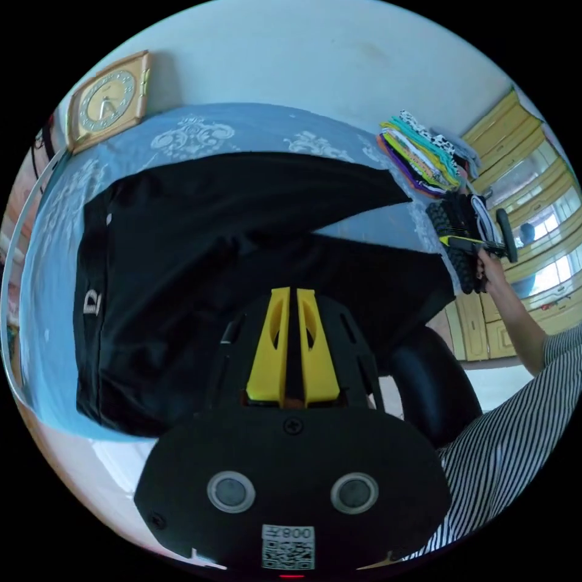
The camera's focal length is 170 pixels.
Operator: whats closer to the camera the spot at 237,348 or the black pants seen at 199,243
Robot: the spot at 237,348
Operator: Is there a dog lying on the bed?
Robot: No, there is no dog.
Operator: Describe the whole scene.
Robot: A black garment with two legs is spread out on a light blue patterned cover, with a gripper with yellow jaws in front of it. A stack of colourful folded fabric and some dark items sit towards the right, near wooden cabinets, and a gold-coloured clock stands at the upper left. A person in a striped top reaches in from the right, holding a device with a yellow part.
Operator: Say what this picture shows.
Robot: A fisheye view shows black pants laid out on a blue patterned cover, with a yellow-jawed gripper in front and a person in a striped top at the right.
